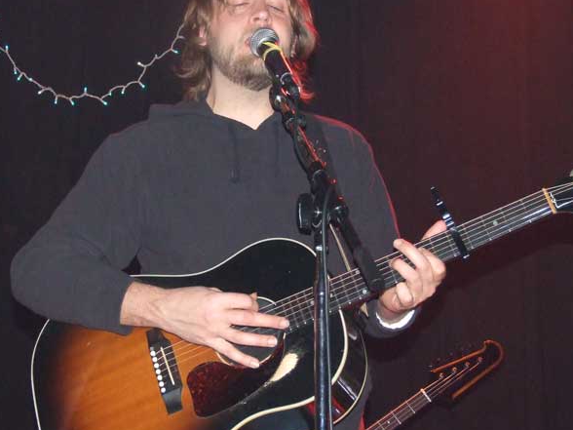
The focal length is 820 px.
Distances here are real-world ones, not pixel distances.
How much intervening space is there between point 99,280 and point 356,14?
8.86 feet

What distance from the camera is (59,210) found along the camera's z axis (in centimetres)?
248

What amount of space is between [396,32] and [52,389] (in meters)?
2.90

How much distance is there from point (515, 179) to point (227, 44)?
2.19 m

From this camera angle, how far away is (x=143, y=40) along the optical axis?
4.44 metres

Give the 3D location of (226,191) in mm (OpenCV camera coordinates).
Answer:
(-179, -70, 2438)

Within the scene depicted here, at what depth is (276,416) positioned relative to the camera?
2.12 metres

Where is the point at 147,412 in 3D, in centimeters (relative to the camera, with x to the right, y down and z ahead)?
(-38, 54, 225)

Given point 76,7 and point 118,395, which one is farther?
point 76,7

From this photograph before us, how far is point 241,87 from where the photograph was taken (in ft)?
8.77

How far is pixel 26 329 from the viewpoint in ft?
13.6

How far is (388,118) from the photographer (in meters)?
4.41

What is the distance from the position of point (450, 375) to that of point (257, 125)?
1.90 metres

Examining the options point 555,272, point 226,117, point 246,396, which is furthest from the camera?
point 555,272

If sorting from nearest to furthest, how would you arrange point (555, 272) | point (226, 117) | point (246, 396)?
point (246, 396) < point (226, 117) < point (555, 272)

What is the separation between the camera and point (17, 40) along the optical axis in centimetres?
434

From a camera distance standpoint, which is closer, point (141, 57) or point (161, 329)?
point (161, 329)

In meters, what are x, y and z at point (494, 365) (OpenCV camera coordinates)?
(1.00, 0.72, 3.93)

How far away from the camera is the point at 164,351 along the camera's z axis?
2294 mm

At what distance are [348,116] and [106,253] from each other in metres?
2.25

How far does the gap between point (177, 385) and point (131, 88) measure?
98.9 inches

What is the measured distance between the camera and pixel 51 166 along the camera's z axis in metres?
4.28

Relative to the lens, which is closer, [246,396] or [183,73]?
[246,396]
